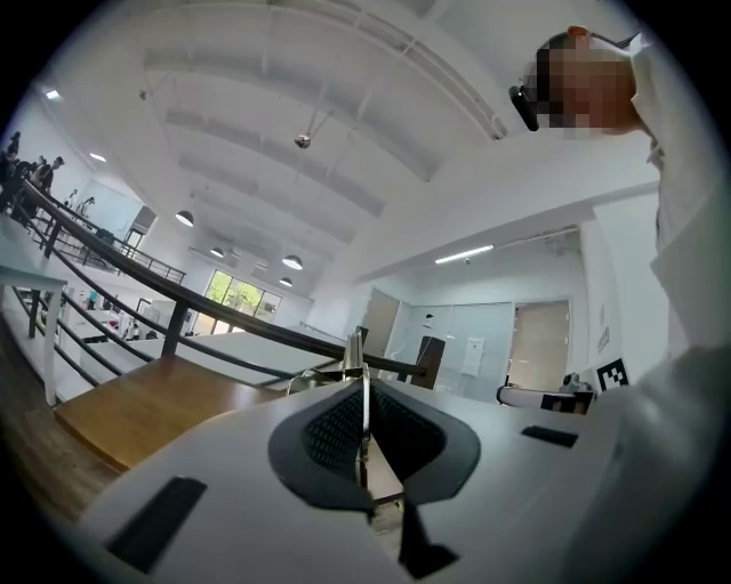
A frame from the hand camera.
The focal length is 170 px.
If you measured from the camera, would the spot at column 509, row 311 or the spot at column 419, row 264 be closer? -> the spot at column 419, row 264
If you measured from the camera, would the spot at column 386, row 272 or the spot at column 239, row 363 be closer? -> the spot at column 239, row 363
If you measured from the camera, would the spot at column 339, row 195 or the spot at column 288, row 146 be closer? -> the spot at column 288, row 146
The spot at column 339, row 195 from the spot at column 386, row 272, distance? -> around 221 centimetres
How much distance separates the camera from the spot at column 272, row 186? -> around 364 centimetres
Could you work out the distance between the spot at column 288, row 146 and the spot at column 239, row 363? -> around 377 centimetres
